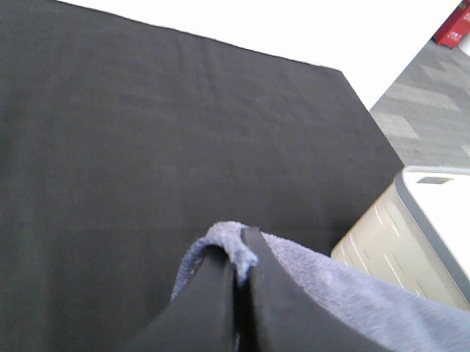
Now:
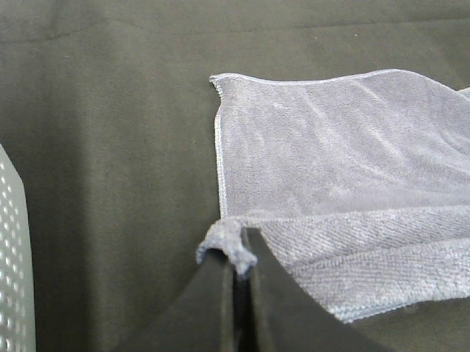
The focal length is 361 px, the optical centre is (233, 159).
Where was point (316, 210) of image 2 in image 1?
out of view
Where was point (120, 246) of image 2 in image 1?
out of view
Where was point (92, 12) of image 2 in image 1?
[13, 208]
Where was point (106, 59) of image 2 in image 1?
[13, 261]
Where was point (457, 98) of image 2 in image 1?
hidden
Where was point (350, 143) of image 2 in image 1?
out of view
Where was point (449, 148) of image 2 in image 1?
out of view
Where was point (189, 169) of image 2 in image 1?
out of view
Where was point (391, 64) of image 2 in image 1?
hidden
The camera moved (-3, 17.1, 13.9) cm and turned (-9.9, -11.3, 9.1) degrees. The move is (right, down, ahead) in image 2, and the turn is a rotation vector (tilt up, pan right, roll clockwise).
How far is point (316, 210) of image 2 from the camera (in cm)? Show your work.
Match in image 1: out of view, so can't triangulate
Estimated depth: about 28.8 cm
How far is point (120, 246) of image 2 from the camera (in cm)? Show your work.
Match in image 1: out of view, so can't triangulate
Estimated depth: about 25.2 cm
